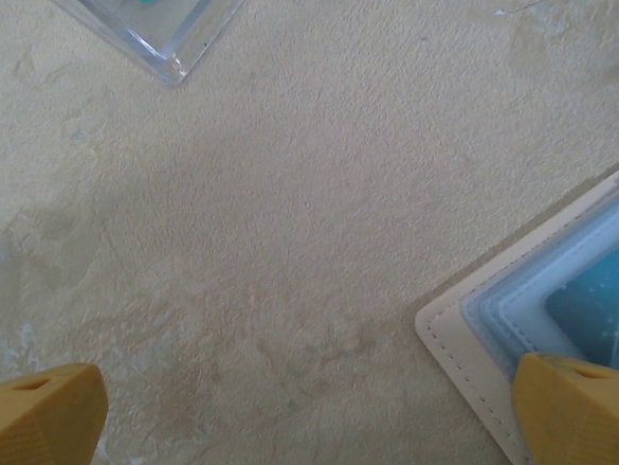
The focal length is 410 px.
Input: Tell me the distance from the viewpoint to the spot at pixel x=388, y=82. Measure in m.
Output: 0.11 m
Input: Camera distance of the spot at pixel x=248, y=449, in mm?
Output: 109 mm
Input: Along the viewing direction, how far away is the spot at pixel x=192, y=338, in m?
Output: 0.12 m
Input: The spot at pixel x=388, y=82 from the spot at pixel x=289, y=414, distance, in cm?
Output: 9 cm
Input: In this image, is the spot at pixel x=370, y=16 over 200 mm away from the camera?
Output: no
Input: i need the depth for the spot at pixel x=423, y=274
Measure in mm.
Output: 106 mm
